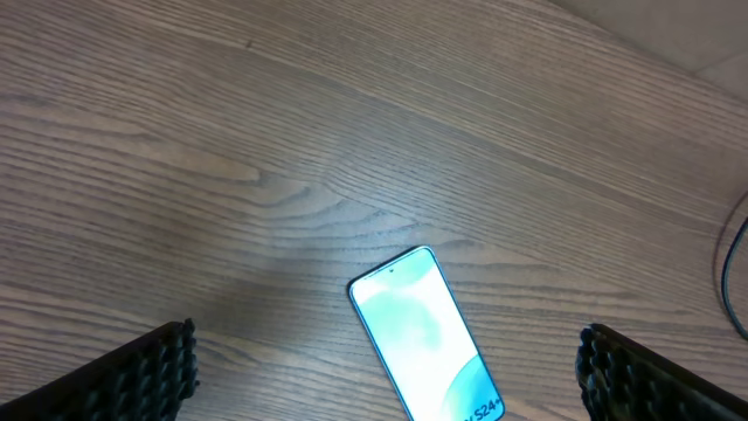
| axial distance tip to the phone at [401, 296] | 167 millimetres |
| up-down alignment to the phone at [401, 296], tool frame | 119 millimetres down |
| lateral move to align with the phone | 21 millimetres right |
